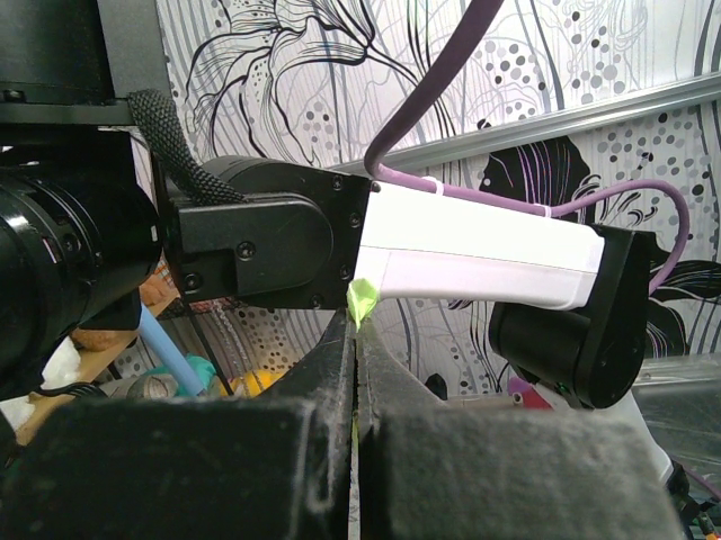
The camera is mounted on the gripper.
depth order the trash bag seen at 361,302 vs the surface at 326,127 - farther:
the surface at 326,127
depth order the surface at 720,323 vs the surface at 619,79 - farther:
the surface at 720,323
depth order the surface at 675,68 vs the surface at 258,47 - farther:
the surface at 258,47
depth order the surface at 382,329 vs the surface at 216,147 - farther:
the surface at 382,329
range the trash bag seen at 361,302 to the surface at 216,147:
26.8 in
